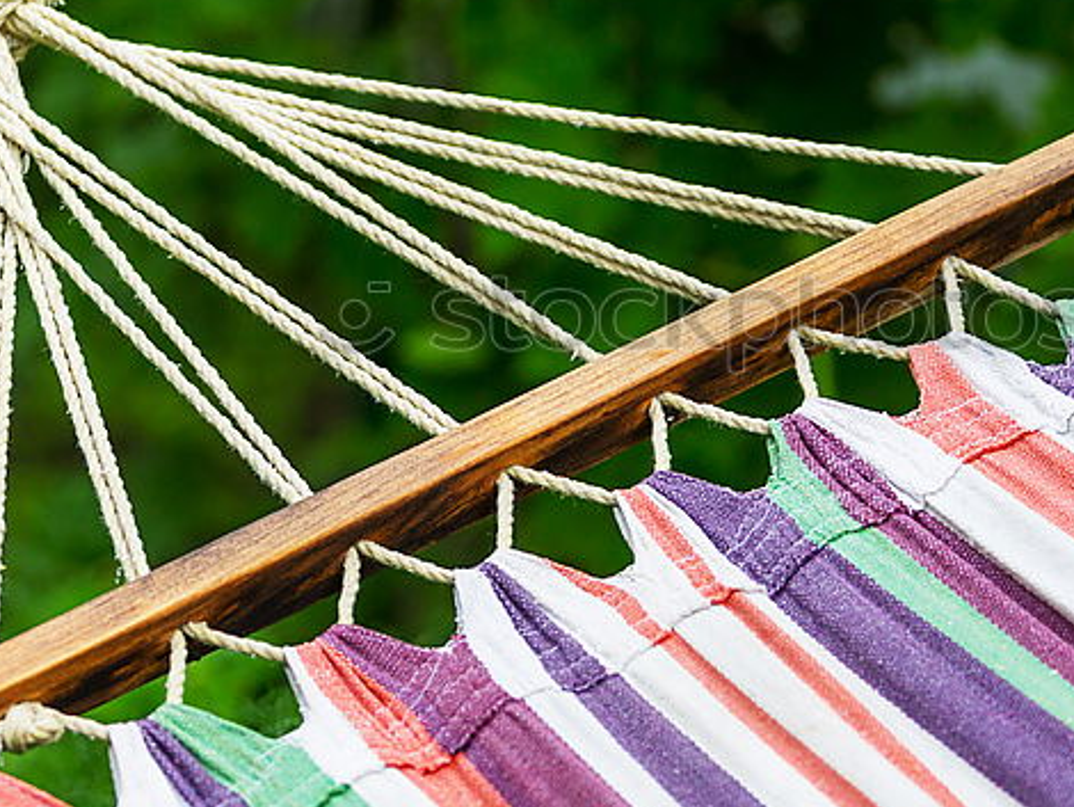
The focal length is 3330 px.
<question>How far is the beige rope strand at (570, 117) from where the picture was taken (feet)? Answer in JSON.</question>
<answer>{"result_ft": 5}</answer>
